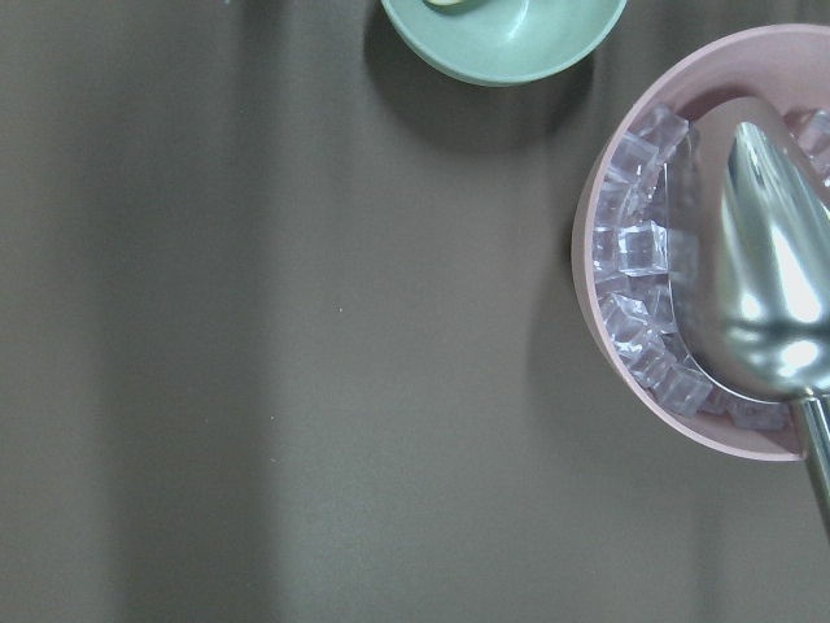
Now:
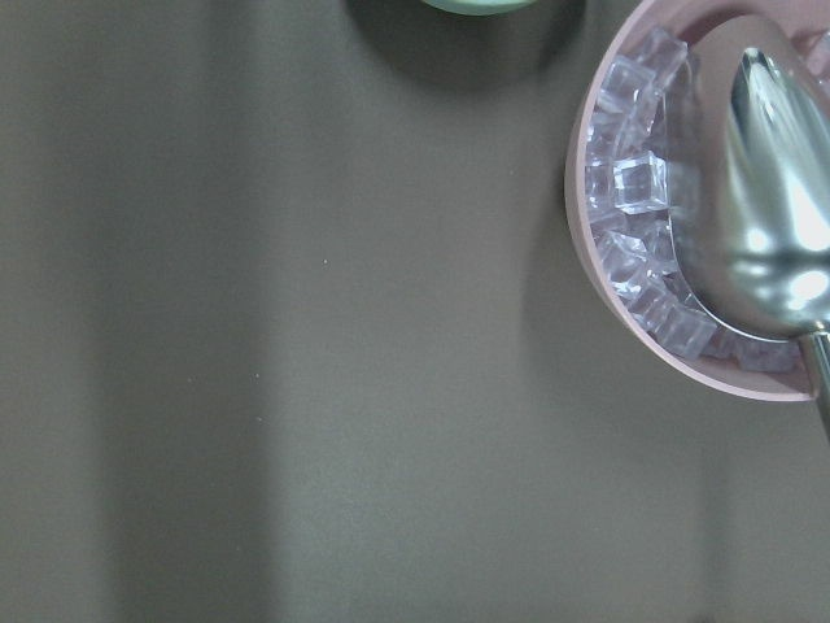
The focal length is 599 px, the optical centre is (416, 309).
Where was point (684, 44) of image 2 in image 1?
[685, 121]
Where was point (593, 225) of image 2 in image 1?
[597, 285]
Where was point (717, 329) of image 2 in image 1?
[713, 389]
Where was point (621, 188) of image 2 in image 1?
[624, 253]
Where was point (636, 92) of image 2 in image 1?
[639, 167]
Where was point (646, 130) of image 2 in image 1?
[648, 197]
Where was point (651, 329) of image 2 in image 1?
[651, 385]
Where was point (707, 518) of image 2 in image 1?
[700, 565]
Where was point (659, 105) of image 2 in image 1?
[661, 174]
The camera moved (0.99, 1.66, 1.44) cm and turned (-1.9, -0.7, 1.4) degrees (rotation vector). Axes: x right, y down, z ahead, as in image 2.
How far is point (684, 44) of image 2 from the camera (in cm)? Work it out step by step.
Same point in image 1: (685, 121)
Lens distortion: small
With the camera's turn undone = (685, 121) rotated by (1.9, 0.7, -1.4) degrees = (692, 91)
Shift in y = 91 - 44 = 47 px
Pixels from centre = 91 - 309 = -218 px
Depth = (focal length × move down - pixels from centre × move ahead) / shift = (599 × 1.66 - (-218) × 1.44) / 47 = (994.34 - (-313.92)) / 47 = 1308.26 / 47 = 27.8 cm
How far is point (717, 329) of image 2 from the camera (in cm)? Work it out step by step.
Same point in image 1: (713, 389)
Lens distortion: small
With the camera's turn undone = (713, 389) rotated by (1.9, 0.7, -1.4) degrees = (723, 362)
Shift in y = 362 - 329 = 33 px
Pixels from centre = 362 - 309 = 53 px
Depth = (focal length × move down - pixels from centre × move ahead) / shift = (599 × 1.66 - 53 × 1.44) / 33 = (994.34 - 76.32) / 33 = 918.02 / 33 = 27.8 cm
